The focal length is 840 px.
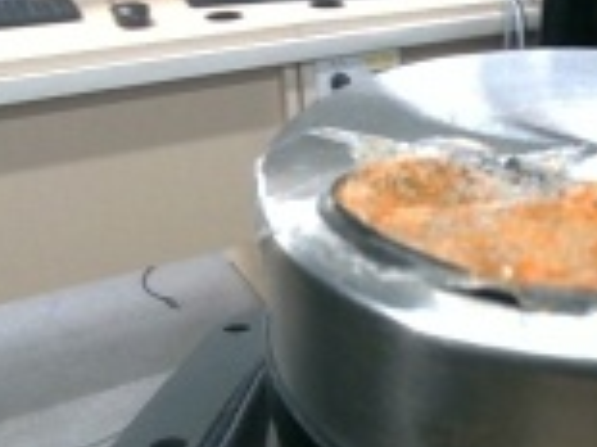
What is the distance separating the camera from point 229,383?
8.6 cm

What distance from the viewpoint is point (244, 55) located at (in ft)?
4.993

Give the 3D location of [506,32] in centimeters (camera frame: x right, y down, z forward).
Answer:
(42.2, -38.8, 168.0)

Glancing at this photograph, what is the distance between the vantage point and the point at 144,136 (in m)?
1.536

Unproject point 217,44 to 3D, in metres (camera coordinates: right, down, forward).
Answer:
(-0.129, -0.308, 1.542)

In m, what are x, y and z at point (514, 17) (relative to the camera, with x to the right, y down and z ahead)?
(0.432, -0.414, 1.656)

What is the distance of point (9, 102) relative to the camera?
145.3 centimetres

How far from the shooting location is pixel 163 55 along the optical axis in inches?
59.46

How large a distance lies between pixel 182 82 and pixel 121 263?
353mm

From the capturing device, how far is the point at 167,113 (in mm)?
1532

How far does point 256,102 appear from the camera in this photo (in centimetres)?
157.0

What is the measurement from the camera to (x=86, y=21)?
1762 mm

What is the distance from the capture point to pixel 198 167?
1588mm
